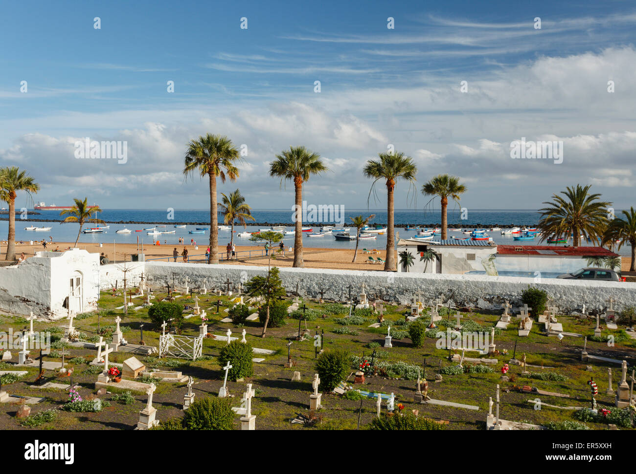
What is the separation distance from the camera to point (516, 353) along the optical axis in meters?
19.5

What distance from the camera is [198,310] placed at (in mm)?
26609

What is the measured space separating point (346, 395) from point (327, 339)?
264 inches

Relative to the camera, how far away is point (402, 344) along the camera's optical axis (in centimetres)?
2109

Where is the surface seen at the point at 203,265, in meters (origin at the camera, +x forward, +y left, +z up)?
(32.78, 8.23, -2.02)

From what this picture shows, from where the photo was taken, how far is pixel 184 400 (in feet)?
46.0

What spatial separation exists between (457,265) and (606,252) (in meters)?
9.73

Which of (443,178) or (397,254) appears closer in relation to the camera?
(397,254)

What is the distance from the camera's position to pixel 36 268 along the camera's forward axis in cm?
2459

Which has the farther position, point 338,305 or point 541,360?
point 338,305

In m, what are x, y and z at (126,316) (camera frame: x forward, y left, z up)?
(25.75, 10.80, -4.48)

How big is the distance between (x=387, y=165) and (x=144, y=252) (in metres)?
42.1

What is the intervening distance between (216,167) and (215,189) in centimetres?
191

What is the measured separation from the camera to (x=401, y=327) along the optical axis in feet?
77.2

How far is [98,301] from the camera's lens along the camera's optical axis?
2806cm

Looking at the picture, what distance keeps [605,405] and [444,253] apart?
1846 centimetres

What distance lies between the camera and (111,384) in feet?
50.3

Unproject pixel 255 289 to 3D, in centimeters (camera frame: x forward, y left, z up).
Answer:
(2295, 313, -262)

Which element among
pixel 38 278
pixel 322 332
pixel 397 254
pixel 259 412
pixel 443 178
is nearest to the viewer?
pixel 259 412

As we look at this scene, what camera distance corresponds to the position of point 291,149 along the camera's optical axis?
38.4 m

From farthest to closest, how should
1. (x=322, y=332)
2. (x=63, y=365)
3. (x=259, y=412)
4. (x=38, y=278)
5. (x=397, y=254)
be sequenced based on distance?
(x=397, y=254) > (x=38, y=278) > (x=322, y=332) > (x=63, y=365) > (x=259, y=412)

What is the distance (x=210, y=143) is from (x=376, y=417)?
99.2 feet

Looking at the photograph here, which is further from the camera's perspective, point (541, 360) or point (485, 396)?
point (541, 360)
